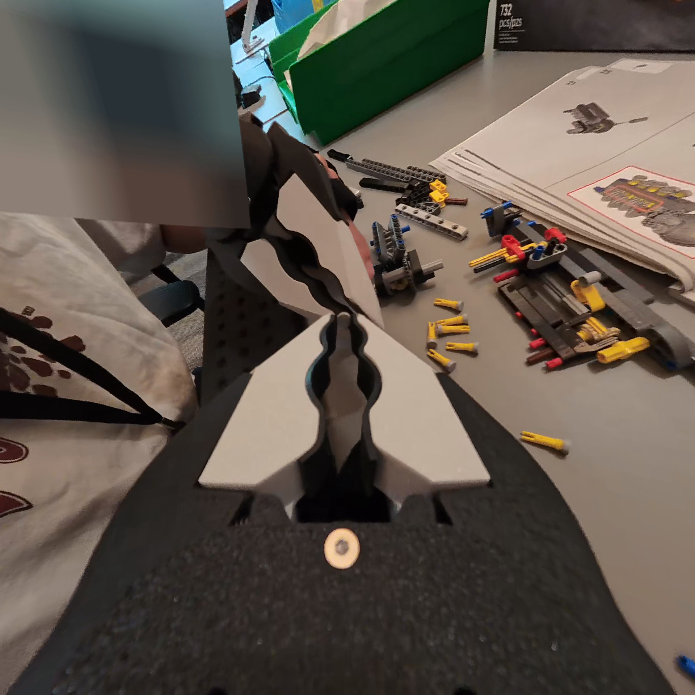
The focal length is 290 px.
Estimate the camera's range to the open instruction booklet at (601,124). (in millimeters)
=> 266 millimeters
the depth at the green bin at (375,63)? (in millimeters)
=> 387 millimeters
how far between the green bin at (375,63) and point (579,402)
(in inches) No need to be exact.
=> 19 inches
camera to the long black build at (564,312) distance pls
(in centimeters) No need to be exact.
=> 19 centimeters
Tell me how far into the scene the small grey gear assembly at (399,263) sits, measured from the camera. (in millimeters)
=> 249 millimeters
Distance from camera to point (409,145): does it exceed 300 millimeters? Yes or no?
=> Yes
